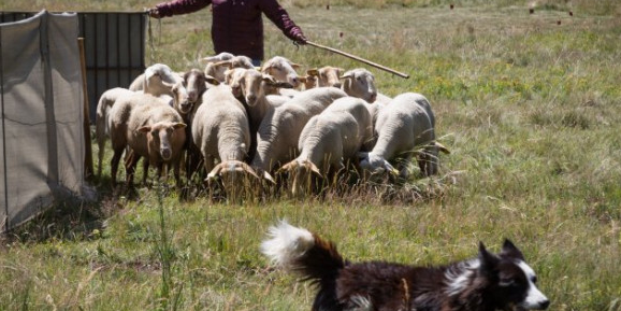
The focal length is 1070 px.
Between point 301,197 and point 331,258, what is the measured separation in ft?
12.9

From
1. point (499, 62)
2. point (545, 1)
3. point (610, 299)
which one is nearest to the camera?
point (610, 299)

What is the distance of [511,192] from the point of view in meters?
9.87

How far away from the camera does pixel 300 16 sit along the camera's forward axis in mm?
25135

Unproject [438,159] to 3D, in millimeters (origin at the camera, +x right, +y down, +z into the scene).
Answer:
(1309, 44, 10937)

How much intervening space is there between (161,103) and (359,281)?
593 centimetres

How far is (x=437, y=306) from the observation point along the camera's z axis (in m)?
5.10

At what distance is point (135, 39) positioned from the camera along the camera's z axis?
42.0 ft

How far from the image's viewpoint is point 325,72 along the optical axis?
40.4 ft

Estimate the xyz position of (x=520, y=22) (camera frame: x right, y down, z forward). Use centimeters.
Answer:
(460, -292, 2347)

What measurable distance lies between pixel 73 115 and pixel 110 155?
2.95 meters

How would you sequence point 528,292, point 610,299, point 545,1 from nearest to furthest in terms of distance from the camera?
point 528,292 → point 610,299 → point 545,1

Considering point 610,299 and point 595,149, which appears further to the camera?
point 595,149

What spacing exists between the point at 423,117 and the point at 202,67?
6780 mm

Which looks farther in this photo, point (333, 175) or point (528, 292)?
point (333, 175)

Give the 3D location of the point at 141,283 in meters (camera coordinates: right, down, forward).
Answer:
(-1.06, 0.80, 6.69)

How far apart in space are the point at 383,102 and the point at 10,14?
4.67 m

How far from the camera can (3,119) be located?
26.3ft

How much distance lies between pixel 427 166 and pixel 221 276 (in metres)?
4.08

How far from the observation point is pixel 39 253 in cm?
752

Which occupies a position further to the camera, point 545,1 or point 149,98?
point 545,1

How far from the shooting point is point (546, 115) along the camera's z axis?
44.6ft

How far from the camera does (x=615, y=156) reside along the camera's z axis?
1134cm
